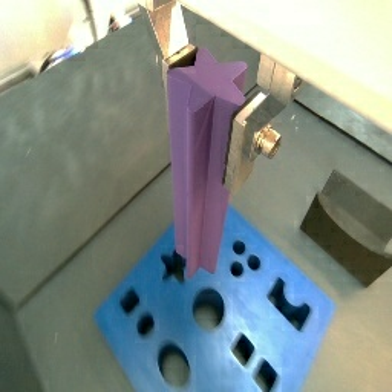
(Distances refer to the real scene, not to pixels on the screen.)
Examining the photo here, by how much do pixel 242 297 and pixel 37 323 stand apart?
1.004 ft

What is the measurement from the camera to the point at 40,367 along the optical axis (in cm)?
33.2

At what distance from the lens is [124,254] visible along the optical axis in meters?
0.41

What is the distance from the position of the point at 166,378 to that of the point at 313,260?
0.884 feet

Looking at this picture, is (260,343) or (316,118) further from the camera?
(316,118)

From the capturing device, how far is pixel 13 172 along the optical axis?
364 mm

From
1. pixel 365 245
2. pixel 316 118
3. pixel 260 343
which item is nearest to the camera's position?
pixel 260 343

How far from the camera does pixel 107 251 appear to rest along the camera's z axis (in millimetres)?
410

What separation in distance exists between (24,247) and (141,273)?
7.52 inches

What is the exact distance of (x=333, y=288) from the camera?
0.38m

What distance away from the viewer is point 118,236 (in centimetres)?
42.3

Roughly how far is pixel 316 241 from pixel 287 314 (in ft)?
0.42

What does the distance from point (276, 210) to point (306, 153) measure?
0.460ft

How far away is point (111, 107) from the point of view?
42.7 centimetres

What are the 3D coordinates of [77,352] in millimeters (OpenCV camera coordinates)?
(-162, 166, 338)

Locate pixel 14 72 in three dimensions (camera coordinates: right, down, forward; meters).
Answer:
(-0.586, -0.311, 0.786)

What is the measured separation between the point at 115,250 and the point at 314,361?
12.93 inches

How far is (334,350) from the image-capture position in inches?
13.17

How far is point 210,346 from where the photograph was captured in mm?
296

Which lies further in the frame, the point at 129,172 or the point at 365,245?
the point at 129,172

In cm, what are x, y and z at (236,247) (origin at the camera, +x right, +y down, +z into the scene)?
(7.0, 5.7, 37.0)

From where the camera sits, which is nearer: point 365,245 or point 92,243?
point 365,245

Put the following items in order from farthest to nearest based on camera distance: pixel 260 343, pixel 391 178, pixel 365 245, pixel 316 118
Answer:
pixel 316 118 > pixel 391 178 > pixel 365 245 > pixel 260 343
